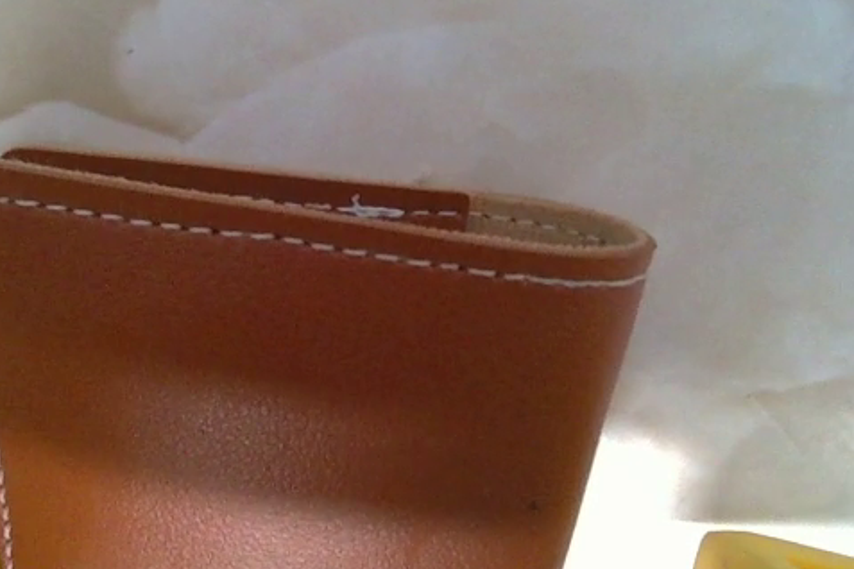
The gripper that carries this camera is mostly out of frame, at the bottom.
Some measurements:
To get my fingers lined up with the leather cover at (312, 399), which way and how far do I move sideways, in m?
=> 0.004 m left
Looking through the wrist camera, do I go up or down to face the leather cover at (312, 399) head-on?
=> up
